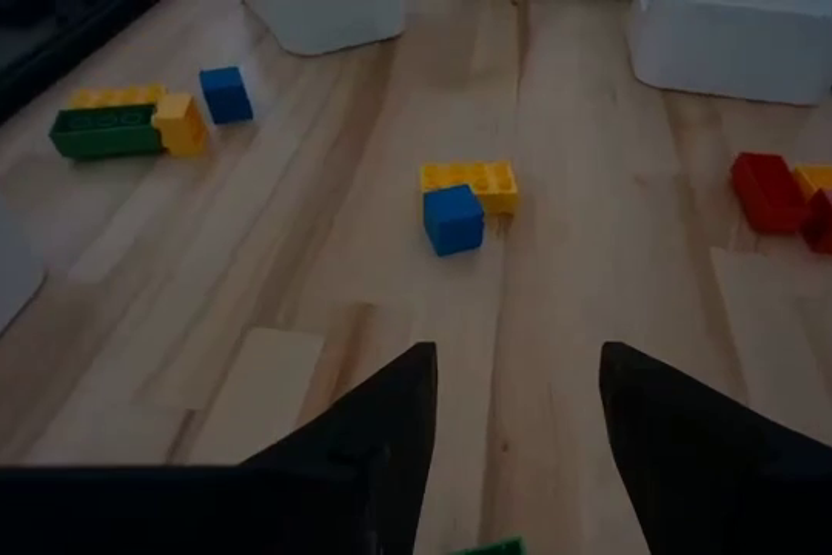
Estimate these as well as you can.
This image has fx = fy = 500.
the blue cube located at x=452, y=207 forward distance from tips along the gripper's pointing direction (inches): 8.0
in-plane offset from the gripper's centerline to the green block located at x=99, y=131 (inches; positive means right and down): (-10.7, -1.4)
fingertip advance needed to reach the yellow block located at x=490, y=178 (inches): 9.6
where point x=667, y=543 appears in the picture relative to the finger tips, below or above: below
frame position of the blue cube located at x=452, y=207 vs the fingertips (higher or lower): higher
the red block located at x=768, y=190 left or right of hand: right
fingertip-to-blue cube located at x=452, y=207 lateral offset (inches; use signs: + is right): -1.0
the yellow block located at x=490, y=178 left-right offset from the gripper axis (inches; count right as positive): -0.1
